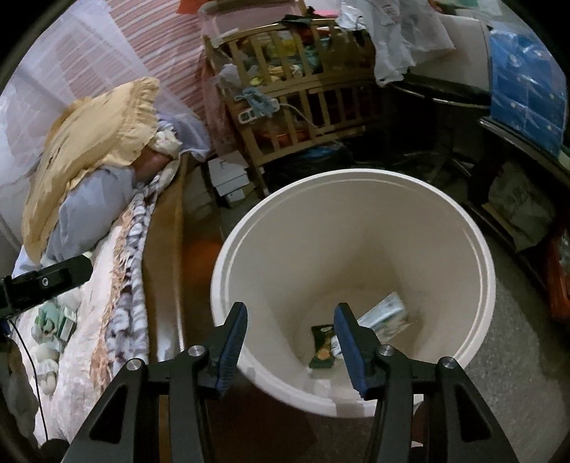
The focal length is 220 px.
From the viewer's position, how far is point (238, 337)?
97 millimetres

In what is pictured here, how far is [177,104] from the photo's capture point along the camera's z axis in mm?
654

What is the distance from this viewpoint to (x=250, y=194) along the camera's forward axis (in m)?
1.101

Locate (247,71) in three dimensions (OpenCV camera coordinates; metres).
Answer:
(-0.157, -0.720, 0.643)

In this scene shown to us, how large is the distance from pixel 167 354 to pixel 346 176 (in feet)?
0.917

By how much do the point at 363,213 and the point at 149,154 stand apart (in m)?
0.456

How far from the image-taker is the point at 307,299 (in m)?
0.372

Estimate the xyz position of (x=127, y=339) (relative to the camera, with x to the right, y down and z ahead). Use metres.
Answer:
(-0.156, 0.084, 0.161)

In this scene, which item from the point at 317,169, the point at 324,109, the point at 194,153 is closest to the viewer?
the point at 194,153

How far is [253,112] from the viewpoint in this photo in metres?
0.733

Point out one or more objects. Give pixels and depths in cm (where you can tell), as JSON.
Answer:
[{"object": "yellow pillow", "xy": [88, 142]}, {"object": "round cream trash bin", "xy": [445, 228], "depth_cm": 19.8}, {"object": "wooden crib", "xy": [302, 89], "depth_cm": 74.8}, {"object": "white milk carton", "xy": [387, 312]}, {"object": "green cracker wrapper", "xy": [321, 350]}]

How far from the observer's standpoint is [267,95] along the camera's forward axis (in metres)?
0.726

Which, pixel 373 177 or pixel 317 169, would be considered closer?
pixel 373 177

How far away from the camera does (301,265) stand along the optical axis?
12.88 inches

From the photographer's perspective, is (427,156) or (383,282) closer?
(383,282)

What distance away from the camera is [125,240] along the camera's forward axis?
0.288 meters

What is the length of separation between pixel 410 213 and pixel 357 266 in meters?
0.146

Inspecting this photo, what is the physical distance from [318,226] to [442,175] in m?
0.967
